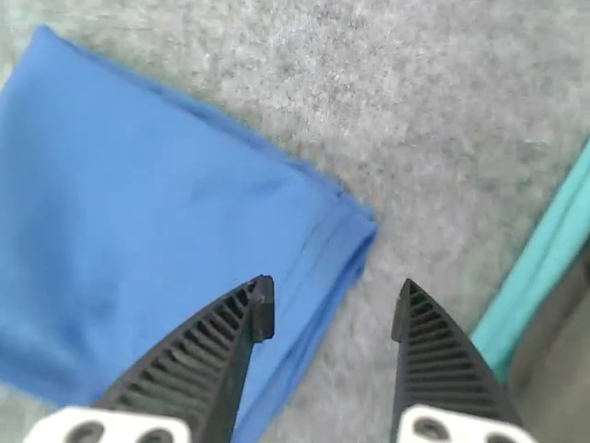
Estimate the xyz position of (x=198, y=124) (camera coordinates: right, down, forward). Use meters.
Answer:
(-0.048, -0.045, 0.191)

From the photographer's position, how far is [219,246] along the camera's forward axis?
19.7 cm

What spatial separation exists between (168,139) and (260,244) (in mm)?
64

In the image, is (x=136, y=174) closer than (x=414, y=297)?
No

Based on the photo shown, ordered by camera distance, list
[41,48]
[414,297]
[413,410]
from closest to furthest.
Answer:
[413,410], [414,297], [41,48]

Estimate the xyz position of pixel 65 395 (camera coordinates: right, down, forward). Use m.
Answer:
(-0.116, 0.084, 0.202)

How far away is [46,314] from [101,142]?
8.6 cm

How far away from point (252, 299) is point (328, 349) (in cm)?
10.3

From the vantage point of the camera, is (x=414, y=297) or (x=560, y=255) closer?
(x=414, y=297)

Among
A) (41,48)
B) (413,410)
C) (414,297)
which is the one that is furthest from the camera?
(41,48)

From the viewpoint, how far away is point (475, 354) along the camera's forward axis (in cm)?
9.7

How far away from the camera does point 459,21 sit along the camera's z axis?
0.651ft

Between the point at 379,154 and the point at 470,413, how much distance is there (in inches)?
5.56

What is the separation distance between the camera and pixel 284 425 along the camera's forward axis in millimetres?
214

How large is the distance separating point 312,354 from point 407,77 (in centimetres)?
14.1

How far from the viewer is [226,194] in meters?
0.195

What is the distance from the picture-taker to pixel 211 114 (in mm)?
196

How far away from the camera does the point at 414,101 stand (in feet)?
0.661

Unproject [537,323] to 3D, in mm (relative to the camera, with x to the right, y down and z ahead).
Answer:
(105, 46, 188)

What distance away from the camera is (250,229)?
0.196 metres

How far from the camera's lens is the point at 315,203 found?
0.634ft

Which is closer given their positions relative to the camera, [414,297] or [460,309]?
[414,297]

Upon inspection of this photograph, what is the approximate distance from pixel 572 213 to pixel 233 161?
16.0 cm
